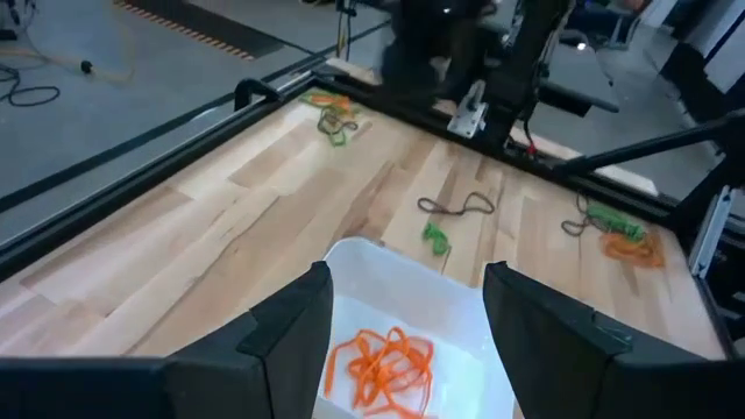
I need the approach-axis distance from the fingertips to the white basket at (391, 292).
231 millimetres.
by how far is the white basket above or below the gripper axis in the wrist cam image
148 millimetres down.
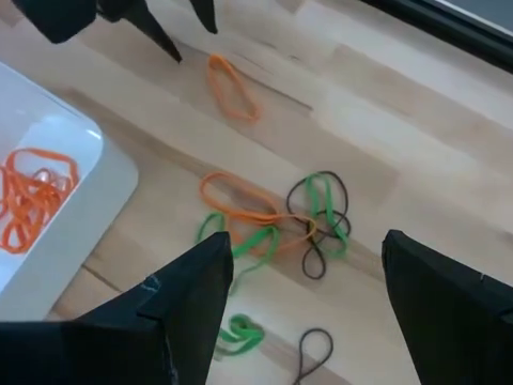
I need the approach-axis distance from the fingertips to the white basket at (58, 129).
236 millimetres.
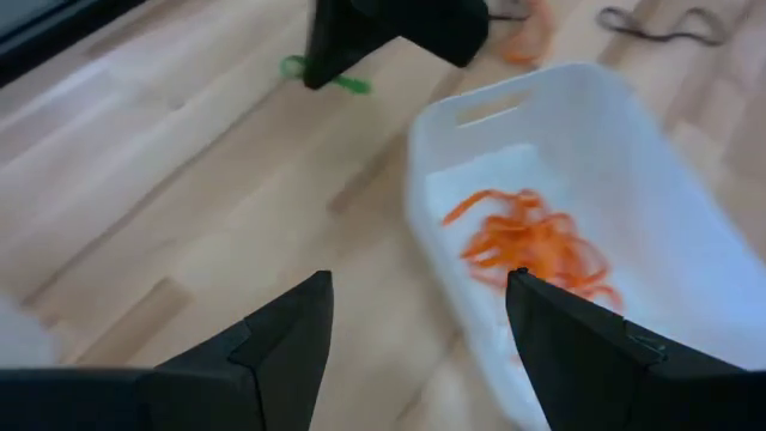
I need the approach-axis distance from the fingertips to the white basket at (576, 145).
175 millimetres.
